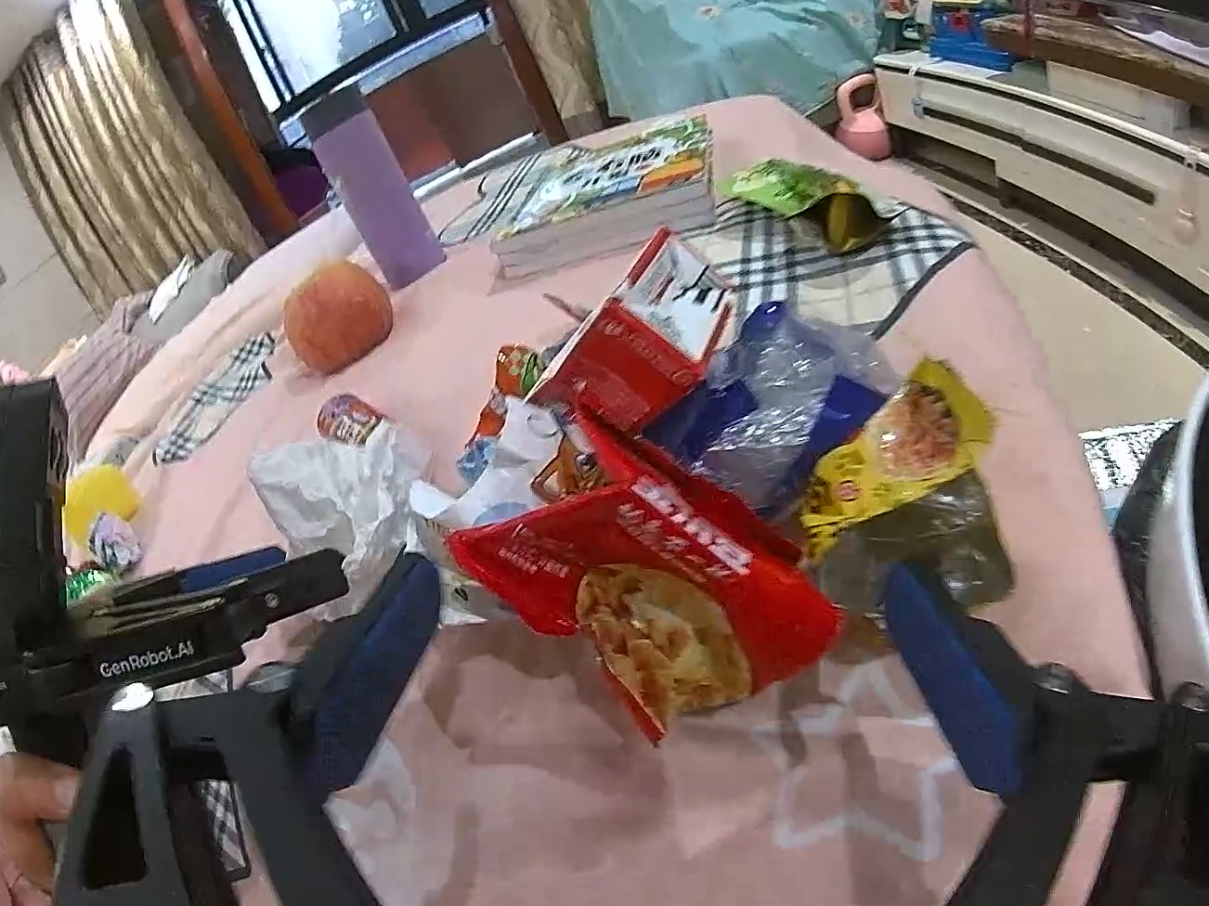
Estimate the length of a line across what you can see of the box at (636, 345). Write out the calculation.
Actual span: about 3.2 cm
Edges: (594, 310), (689, 389)
Span in pixels = sqrt((689 - 594)^2 + (389 - 310)^2) = 124 px
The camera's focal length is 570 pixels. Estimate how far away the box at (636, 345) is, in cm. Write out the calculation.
Depth = focal length * actual span / span in pixels = 570 * 3.2 / 124 = 14.7 cm
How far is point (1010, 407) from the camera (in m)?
0.174
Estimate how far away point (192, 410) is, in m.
0.463
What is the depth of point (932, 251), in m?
0.251
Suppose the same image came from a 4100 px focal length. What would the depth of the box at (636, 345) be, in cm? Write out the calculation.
Depth = focal length * actual span / span in pixels = 4100 * 3.2 / 124 = 105.8 cm
